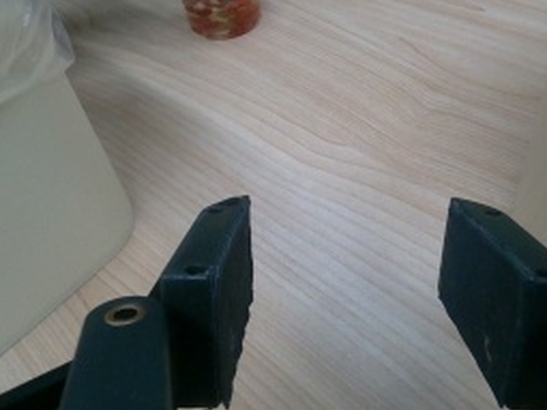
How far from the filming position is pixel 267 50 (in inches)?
11.68

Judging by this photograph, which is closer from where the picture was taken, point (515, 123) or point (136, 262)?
point (136, 262)

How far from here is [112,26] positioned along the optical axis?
0.343 meters

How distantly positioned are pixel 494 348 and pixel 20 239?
0.154 m

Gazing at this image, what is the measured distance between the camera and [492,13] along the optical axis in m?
0.292

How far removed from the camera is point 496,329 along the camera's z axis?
0.076 meters

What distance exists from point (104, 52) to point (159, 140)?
109 millimetres

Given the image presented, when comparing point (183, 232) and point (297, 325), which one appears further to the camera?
point (183, 232)

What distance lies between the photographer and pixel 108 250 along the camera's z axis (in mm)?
202

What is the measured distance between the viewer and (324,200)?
0.693 ft

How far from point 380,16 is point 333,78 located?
0.073 m

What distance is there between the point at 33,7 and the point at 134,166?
4.39 inches

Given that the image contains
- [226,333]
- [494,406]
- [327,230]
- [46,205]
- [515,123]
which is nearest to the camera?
[226,333]

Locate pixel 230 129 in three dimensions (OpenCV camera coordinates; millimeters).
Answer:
(-22, -40, 251)

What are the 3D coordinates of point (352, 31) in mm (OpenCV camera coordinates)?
(51, -112, 299)

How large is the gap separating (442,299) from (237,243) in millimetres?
48

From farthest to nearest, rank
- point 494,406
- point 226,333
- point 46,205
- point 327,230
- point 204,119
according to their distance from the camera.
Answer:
point 204,119 → point 327,230 → point 46,205 → point 494,406 → point 226,333

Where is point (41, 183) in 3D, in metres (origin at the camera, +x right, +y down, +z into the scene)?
(-0.078, -0.007, 0.163)

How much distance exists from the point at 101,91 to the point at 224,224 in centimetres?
23.4

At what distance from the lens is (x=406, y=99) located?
0.817 ft

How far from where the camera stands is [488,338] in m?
0.079

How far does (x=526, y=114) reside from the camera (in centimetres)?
23.0

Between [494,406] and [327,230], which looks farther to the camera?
[327,230]
